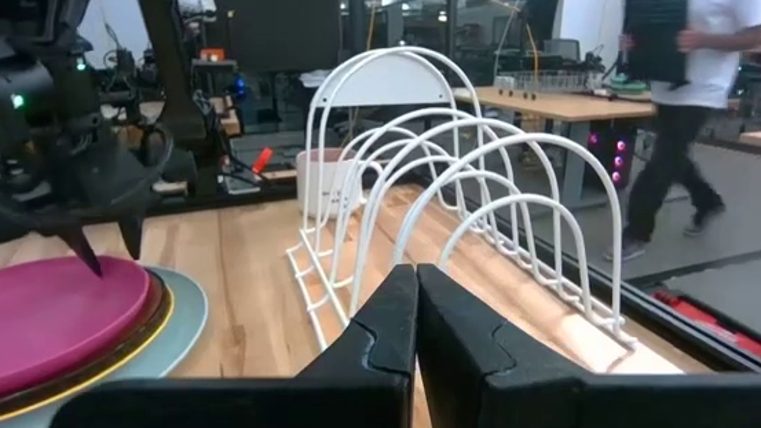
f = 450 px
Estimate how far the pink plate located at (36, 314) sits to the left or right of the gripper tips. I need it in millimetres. left 306
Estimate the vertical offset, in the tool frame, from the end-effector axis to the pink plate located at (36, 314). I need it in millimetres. down 161
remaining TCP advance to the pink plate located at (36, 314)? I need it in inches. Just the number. 8.8
